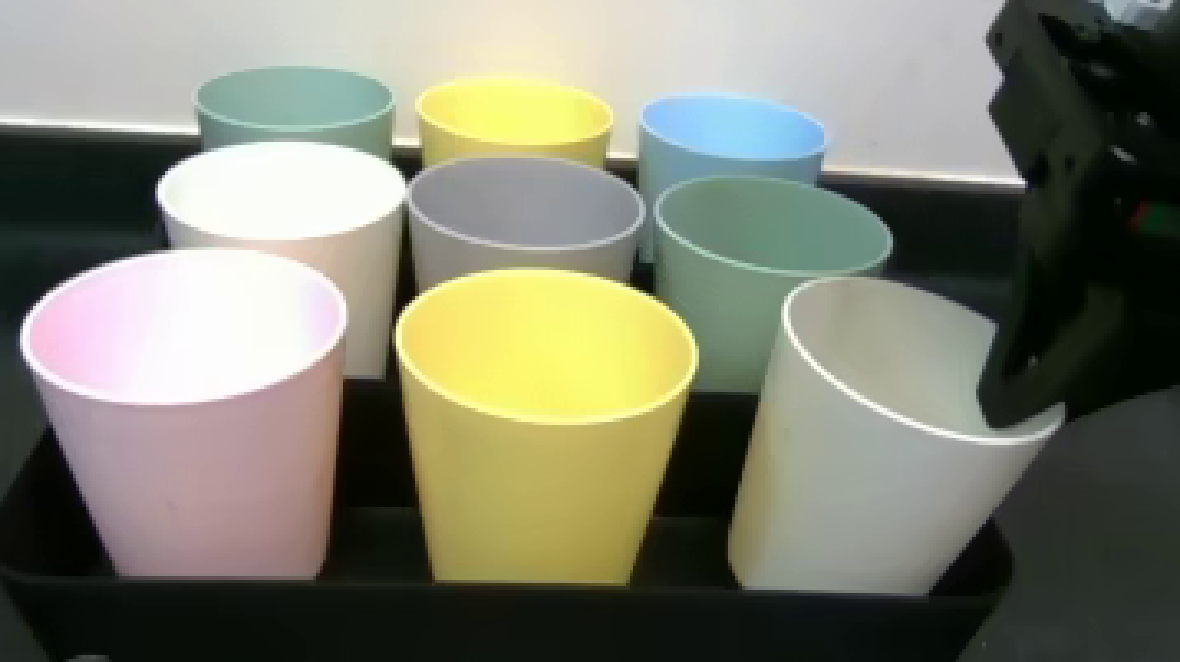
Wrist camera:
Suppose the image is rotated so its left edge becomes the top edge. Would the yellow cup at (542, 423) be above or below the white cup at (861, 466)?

above

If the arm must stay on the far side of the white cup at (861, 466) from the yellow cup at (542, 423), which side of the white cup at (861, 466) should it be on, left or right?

right

